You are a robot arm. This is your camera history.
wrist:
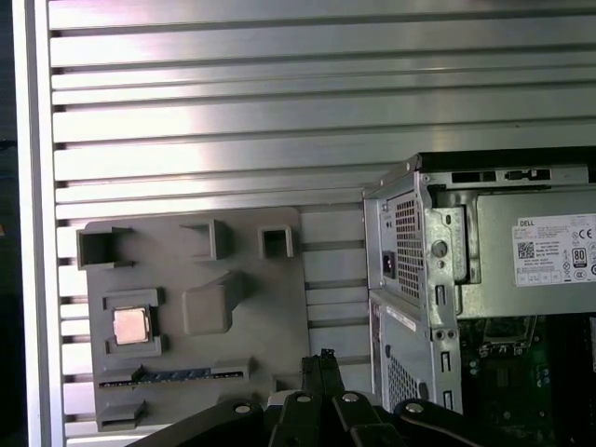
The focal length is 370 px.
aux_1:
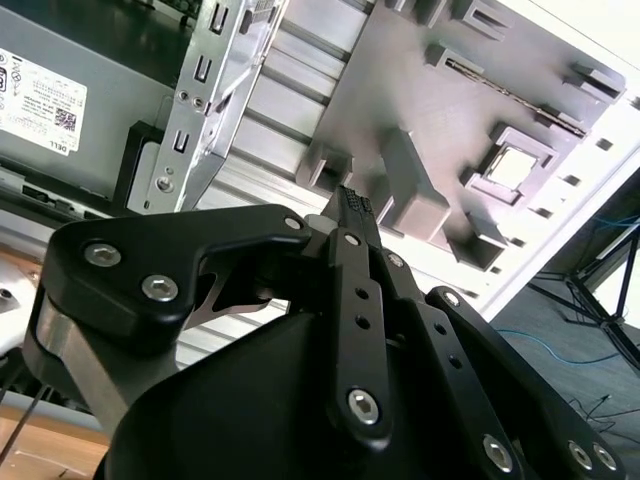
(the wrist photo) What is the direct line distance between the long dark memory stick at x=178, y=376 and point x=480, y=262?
29.1 cm
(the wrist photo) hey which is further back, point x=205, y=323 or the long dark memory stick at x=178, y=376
The long dark memory stick at x=178, y=376
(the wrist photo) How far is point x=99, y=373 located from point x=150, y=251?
13.2 cm
